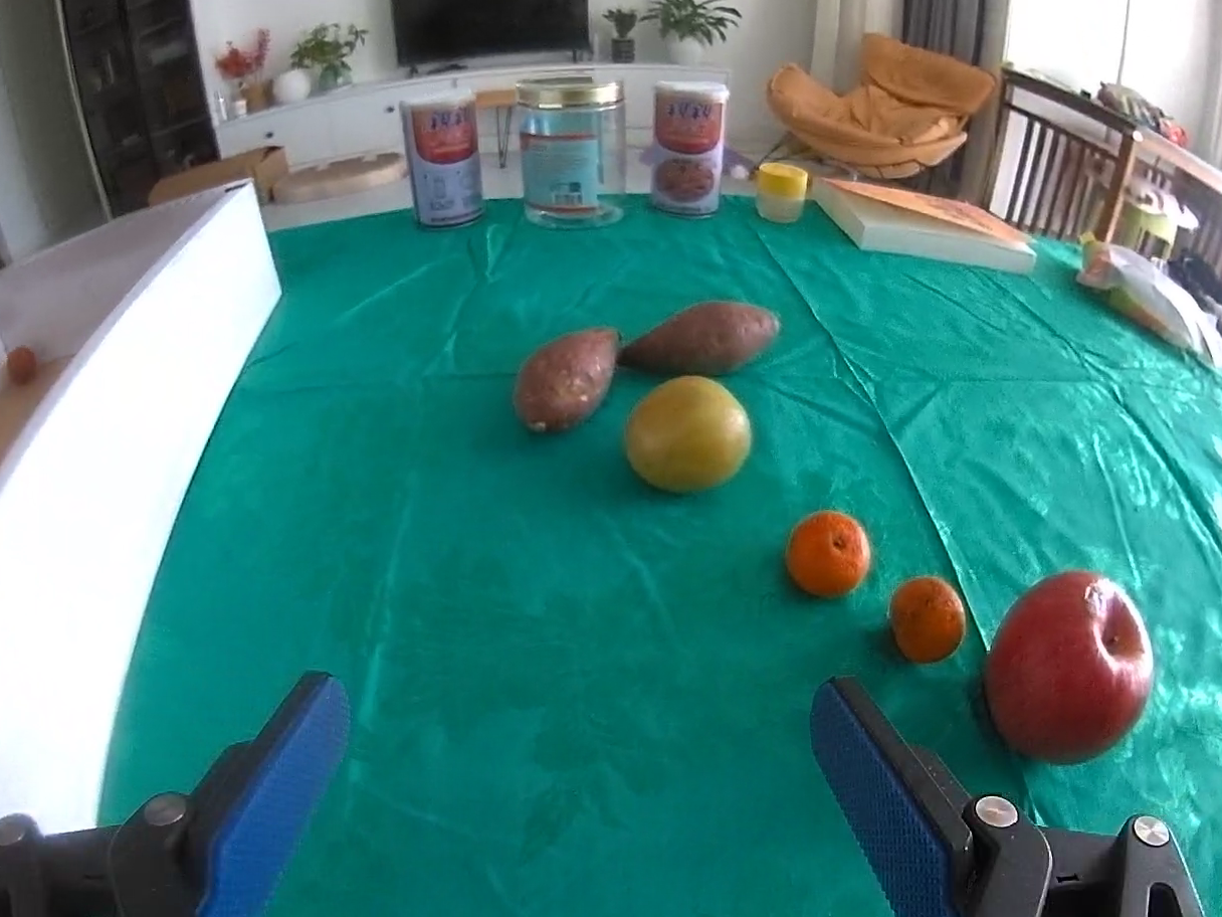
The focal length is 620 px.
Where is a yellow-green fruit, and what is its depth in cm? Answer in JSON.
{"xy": [686, 439], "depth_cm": 24.4}
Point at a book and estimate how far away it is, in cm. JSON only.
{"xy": [882, 217], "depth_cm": 46.2}
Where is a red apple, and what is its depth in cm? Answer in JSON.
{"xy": [1072, 653], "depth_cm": 14.4}
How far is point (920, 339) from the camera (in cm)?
36.2
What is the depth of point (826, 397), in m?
0.316
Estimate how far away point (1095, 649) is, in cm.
14.1
